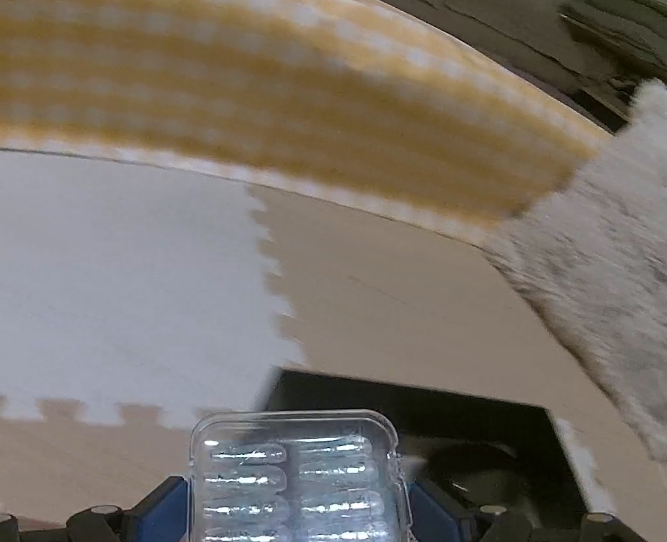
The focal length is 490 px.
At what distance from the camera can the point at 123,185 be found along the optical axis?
0.423 meters

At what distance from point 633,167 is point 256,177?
1.486 feet

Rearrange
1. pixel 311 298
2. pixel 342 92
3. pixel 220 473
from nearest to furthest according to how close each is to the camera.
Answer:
1. pixel 220 473
2. pixel 311 298
3. pixel 342 92

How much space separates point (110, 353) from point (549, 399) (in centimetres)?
40.4

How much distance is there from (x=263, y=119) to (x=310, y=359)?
25.0 centimetres

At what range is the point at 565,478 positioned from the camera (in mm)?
272

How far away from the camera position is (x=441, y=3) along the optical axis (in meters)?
1.494

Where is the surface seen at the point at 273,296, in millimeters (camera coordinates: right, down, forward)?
(-47, 20, 384)

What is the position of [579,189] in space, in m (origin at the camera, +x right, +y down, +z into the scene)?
(0.312, -0.116, 0.563)

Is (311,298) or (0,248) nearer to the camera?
(0,248)

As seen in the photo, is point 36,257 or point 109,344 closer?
point 109,344

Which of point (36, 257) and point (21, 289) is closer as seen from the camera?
point (21, 289)

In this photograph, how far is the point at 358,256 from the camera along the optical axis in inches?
19.22

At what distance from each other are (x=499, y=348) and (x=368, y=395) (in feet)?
0.866

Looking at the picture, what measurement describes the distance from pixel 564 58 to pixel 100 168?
1.927 m

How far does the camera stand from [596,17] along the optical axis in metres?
1.696

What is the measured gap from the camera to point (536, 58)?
1667 mm

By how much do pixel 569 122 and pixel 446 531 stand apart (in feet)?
1.857

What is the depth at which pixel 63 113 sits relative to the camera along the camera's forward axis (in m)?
0.408

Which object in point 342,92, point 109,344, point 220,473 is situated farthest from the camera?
point 342,92

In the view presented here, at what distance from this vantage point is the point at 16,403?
223mm

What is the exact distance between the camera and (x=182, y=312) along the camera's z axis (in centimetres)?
33.1

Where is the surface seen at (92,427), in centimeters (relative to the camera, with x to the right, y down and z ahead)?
(-13.3, 8.2, 23.4)
